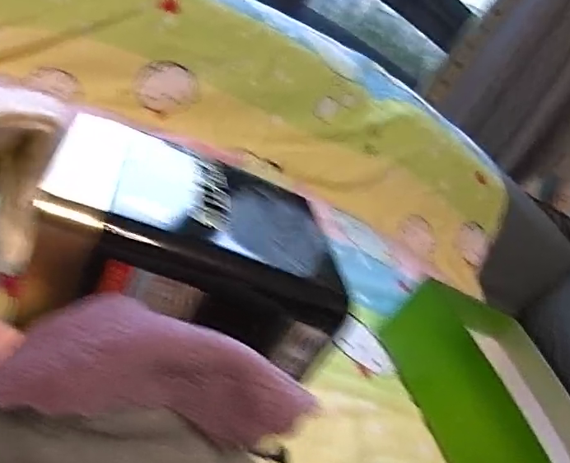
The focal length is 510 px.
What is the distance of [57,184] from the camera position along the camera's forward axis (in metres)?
0.193

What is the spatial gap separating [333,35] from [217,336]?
1379 millimetres

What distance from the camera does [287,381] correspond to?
182 mm

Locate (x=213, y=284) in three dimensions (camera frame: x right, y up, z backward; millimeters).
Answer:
(-29, -22, -205)

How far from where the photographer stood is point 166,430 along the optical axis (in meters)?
0.191

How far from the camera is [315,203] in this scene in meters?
0.635

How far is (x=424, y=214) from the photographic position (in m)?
0.785

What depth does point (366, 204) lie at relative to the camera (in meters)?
0.731

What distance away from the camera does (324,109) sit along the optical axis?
701 mm

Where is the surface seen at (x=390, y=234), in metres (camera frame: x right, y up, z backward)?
(0.153, 0.000, -0.734)

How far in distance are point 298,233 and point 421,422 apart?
20.7cm

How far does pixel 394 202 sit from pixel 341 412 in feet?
1.579

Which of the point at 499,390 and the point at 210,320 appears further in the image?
the point at 499,390

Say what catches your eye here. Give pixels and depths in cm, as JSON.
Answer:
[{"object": "pink cloth", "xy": [138, 367], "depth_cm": 16.3}]

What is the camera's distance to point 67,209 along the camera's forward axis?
18.2 cm

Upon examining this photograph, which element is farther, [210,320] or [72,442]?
[210,320]

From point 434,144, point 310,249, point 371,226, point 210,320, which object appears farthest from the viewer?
point 434,144

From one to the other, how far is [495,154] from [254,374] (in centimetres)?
133.1
